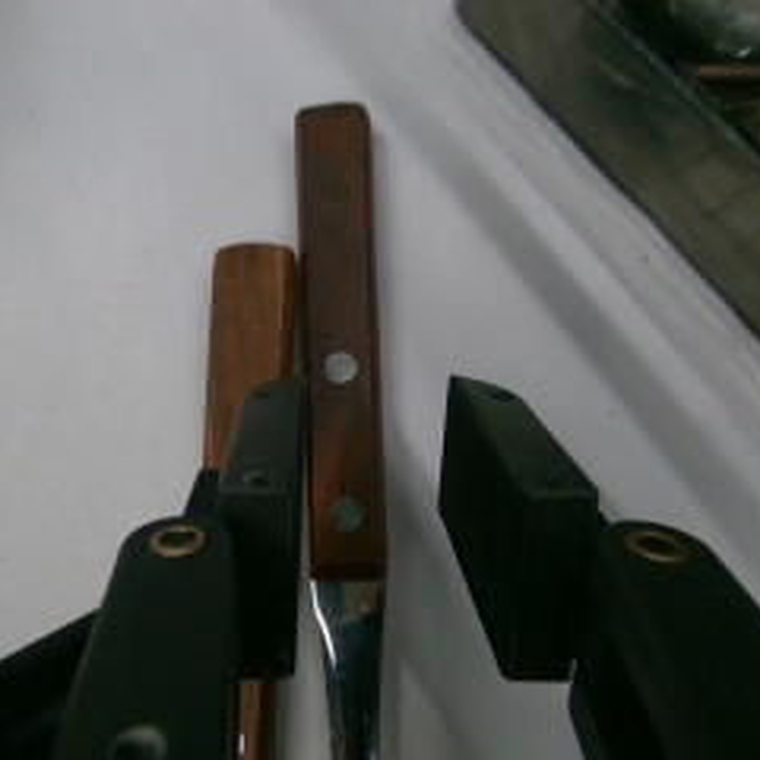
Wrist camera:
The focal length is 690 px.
Q1. check: width of the knife handle at column 346, row 495 < 2.7 centimetres? True or false?
A1. true

